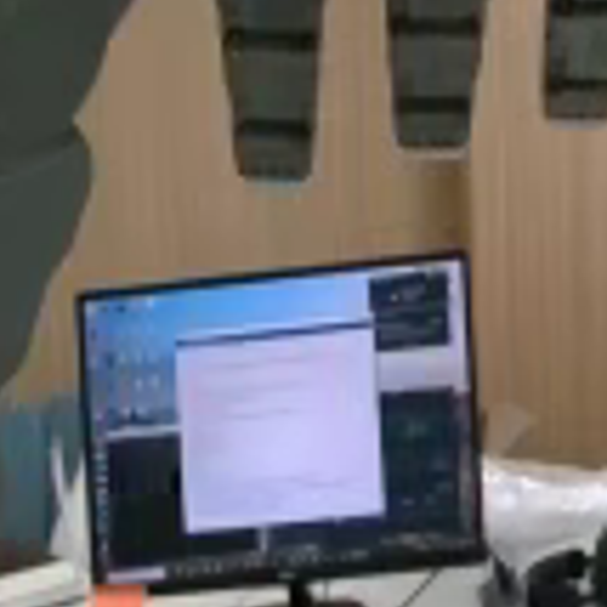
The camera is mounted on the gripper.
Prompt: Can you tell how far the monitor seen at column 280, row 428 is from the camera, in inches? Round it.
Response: 42 in

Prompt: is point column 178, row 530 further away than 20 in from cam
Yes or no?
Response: Yes

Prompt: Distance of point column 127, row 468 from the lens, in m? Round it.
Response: 1.08 m

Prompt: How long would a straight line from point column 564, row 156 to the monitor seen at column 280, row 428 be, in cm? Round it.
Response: 182 cm

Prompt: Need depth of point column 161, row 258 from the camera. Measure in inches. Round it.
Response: 109 in

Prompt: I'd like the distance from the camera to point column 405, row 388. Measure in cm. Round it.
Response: 104 cm

